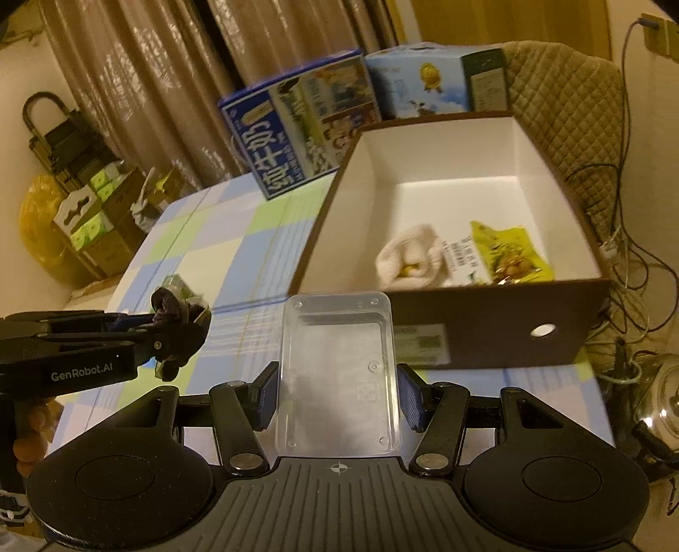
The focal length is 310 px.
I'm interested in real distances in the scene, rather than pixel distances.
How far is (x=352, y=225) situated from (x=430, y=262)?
0.110m

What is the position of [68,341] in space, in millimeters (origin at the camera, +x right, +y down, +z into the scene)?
(-132, 23, 114)

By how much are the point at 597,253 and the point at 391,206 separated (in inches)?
13.19

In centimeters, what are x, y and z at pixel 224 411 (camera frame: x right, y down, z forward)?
(-3.1, 3.2, 8.0)

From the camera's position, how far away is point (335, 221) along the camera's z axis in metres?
0.340

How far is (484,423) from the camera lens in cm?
8.4

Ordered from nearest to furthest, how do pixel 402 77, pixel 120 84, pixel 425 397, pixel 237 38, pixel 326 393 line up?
pixel 425 397, pixel 326 393, pixel 402 77, pixel 237 38, pixel 120 84

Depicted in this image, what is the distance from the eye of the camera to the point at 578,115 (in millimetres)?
483

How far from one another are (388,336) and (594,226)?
0.879 meters

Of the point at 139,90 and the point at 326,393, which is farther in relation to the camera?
the point at 139,90

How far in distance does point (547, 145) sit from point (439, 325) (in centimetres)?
63.4

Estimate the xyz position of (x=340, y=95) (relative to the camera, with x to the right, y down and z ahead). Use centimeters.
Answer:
(0.6, -36.5, 50.8)

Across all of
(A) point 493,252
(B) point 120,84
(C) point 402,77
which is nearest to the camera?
(A) point 493,252

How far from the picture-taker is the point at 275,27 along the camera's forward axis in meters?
1.071

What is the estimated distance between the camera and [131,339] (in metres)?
0.144

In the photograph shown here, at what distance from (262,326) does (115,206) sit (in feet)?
3.965

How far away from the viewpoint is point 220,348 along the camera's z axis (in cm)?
40.0

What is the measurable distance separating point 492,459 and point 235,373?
35.3cm

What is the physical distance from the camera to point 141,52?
43.25 inches

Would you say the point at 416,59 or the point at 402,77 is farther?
the point at 402,77

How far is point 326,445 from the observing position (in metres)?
0.113

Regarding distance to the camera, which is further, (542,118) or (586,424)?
(542,118)

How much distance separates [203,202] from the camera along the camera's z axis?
740 mm
